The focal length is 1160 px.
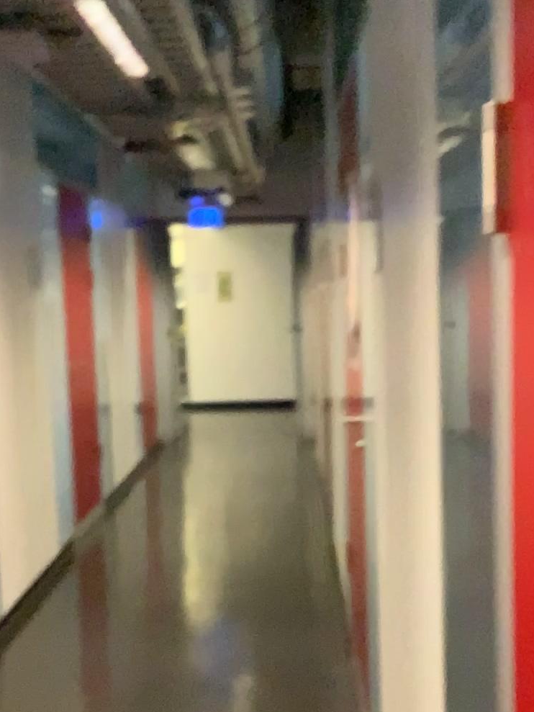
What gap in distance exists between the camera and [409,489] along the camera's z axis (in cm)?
220

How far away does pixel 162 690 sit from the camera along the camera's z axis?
4251mm

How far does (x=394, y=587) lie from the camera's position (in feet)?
8.07

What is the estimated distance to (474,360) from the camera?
1.53 m

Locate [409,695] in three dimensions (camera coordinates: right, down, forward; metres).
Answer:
(0.29, 0.70, 2.35)

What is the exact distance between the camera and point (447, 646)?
1.71 meters

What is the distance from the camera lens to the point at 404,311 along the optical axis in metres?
2.17

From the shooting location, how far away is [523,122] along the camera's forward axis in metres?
0.90

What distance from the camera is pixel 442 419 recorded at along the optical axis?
168 cm

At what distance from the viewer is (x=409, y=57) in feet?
6.84

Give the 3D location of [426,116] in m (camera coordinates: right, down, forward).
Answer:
(0.28, -0.42, 2.10)
